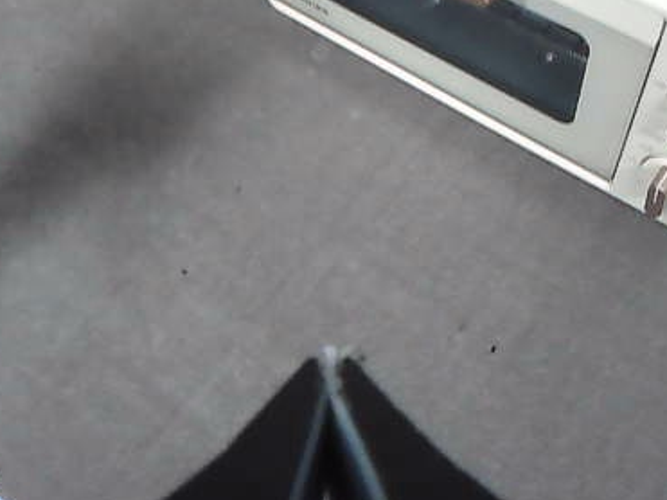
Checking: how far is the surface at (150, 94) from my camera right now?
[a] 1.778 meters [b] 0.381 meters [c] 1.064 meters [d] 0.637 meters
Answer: [d]
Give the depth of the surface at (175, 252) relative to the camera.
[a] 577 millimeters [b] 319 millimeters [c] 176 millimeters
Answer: [a]
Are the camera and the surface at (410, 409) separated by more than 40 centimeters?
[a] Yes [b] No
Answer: [a]
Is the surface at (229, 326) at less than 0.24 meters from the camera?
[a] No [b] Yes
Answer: [a]
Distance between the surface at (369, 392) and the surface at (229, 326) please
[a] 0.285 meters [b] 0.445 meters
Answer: [b]
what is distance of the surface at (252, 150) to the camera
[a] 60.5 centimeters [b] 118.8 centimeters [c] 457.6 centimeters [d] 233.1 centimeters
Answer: [a]
